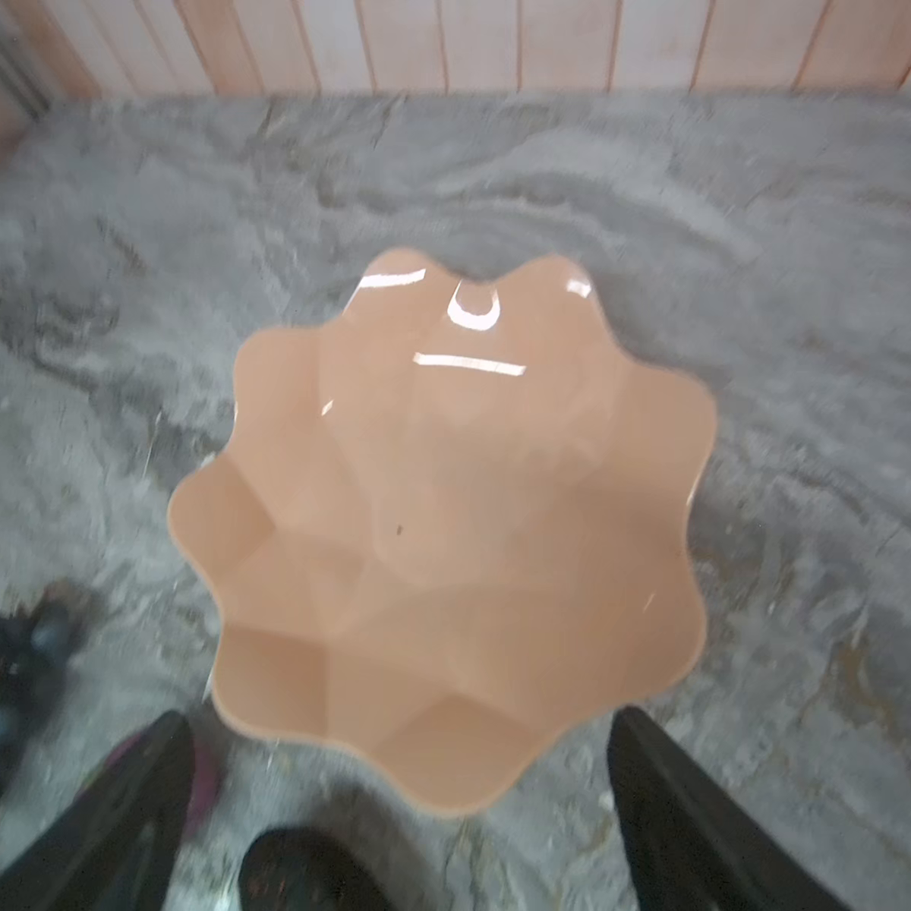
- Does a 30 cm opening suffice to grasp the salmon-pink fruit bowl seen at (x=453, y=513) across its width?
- Yep.
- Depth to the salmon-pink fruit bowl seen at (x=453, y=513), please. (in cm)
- 28.6 cm.
